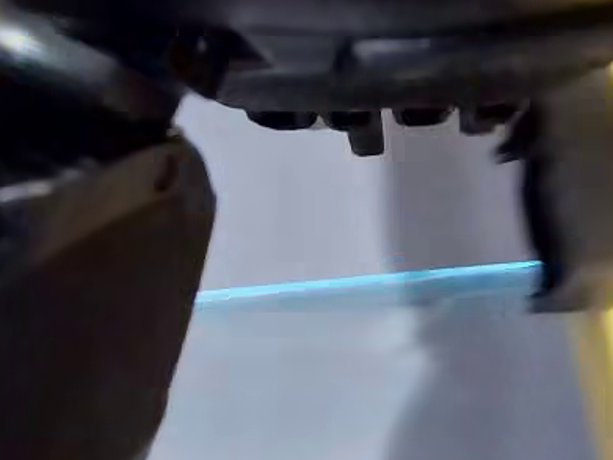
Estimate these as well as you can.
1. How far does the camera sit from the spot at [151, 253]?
7.3 centimetres
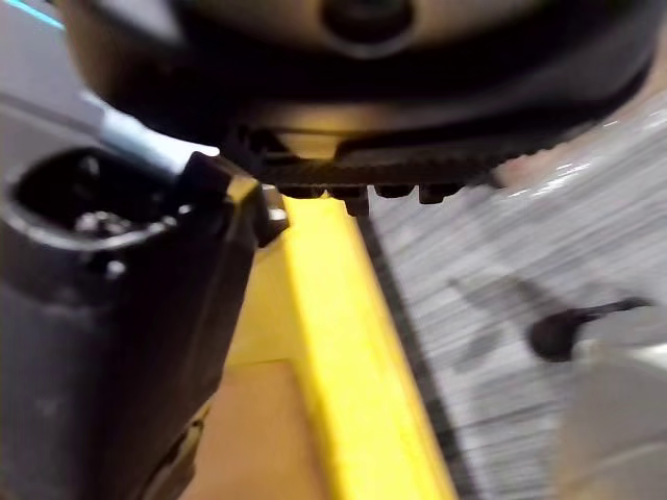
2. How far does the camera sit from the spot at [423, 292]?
71.1 centimetres
